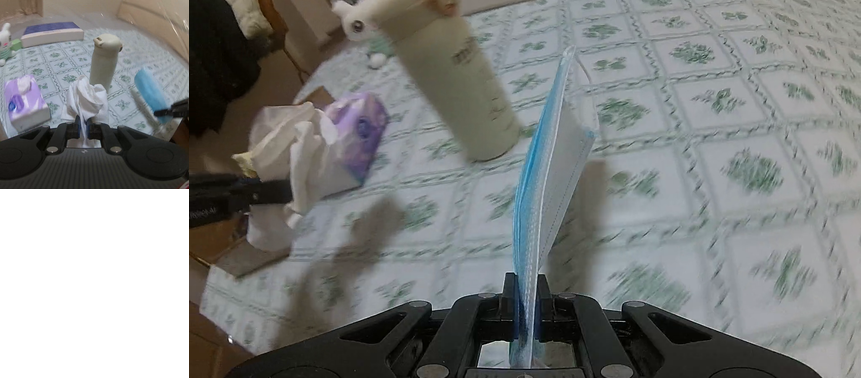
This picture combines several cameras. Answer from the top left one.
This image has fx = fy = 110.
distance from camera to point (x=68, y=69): 39.1 cm
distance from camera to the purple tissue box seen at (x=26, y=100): 20.0 cm
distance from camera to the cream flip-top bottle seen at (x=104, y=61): 23.8 cm
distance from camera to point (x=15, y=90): 20.0 cm
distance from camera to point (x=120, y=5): 130.2 cm
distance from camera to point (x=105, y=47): 21.2 cm
